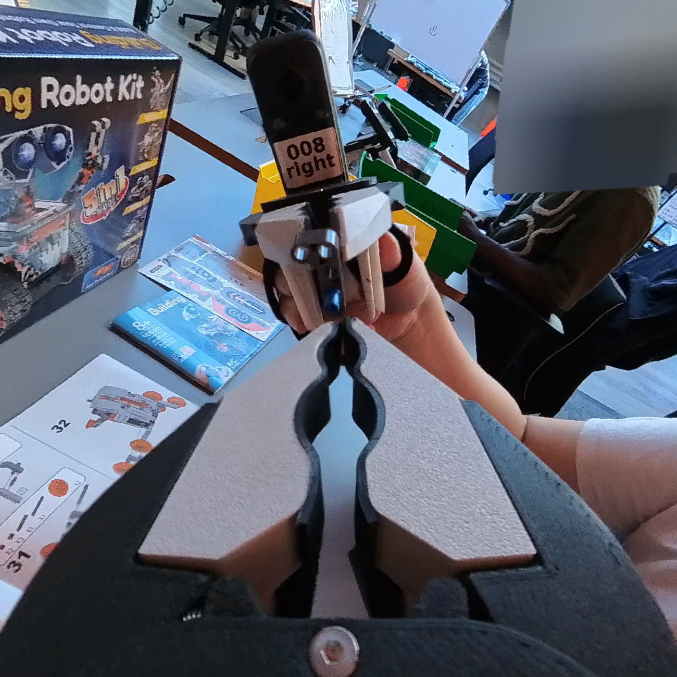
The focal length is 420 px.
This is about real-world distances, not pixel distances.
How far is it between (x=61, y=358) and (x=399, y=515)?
0.396 m

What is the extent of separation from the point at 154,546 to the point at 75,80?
1.089 ft

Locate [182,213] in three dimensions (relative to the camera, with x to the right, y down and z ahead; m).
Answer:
(-0.227, -0.179, 0.630)

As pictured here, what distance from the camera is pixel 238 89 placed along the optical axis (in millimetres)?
3808

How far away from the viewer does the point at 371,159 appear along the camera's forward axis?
1.041m

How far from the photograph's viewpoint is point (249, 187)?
800 millimetres

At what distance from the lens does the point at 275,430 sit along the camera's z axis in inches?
3.44

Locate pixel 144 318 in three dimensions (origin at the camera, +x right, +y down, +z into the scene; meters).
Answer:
(-0.201, -0.019, 0.441)

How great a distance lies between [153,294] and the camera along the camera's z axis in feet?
1.586

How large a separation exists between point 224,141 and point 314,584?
875 mm

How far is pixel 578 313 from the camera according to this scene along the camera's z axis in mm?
1166

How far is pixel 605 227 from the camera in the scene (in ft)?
3.155

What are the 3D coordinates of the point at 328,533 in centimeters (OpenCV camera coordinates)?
(-0.9, 17.5, 36.4)

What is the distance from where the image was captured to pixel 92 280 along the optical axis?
0.432 metres

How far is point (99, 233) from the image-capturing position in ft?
1.309
